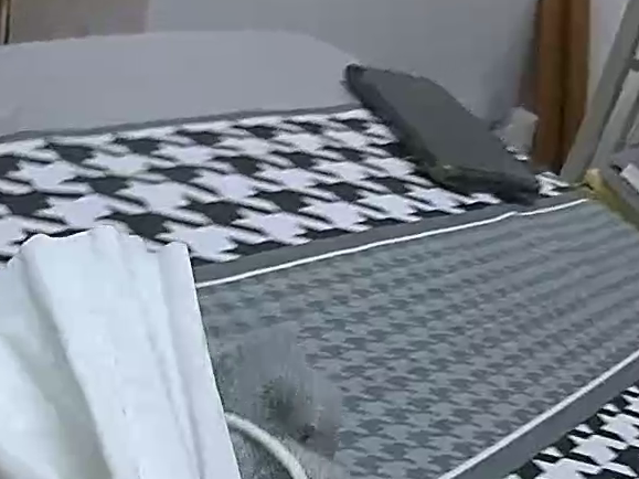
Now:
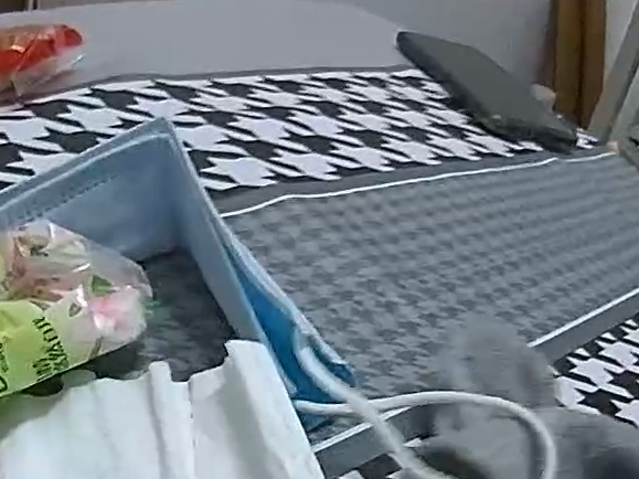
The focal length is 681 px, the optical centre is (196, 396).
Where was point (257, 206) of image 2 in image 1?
hidden
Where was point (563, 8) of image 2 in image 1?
[545, 28]
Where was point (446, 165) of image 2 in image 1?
[375, 230]
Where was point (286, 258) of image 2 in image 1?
hidden
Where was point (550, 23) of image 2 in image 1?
[531, 45]
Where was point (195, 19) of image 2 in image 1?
[118, 58]
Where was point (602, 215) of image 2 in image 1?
[562, 283]
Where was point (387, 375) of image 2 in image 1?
out of view
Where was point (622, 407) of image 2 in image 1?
out of view
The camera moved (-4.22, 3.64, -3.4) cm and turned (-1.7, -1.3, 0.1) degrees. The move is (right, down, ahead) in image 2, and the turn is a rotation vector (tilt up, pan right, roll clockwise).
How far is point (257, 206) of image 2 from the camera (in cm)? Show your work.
Same point in image 1: hidden, so can't triangulate
Depth by eye ≈ 25.6 cm
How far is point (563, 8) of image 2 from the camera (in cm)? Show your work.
Same point in image 1: (545, 28)
Lens distortion: too large to triangulate
Depth by eye ≈ 170.1 cm
